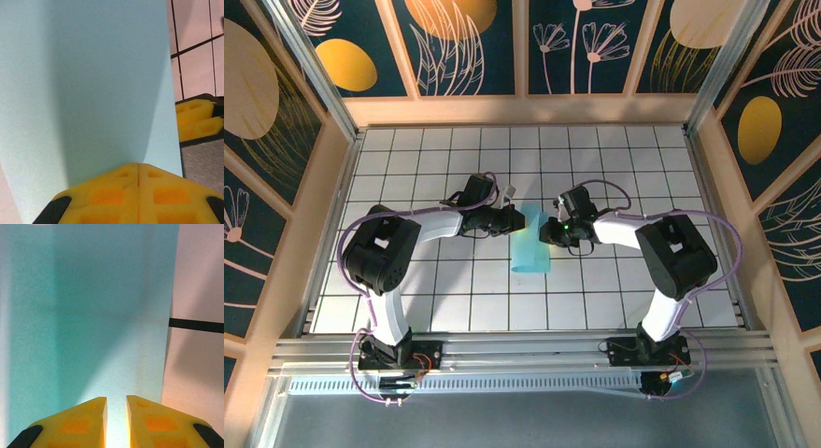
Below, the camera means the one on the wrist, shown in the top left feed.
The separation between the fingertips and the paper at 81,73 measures 0.050 metres.
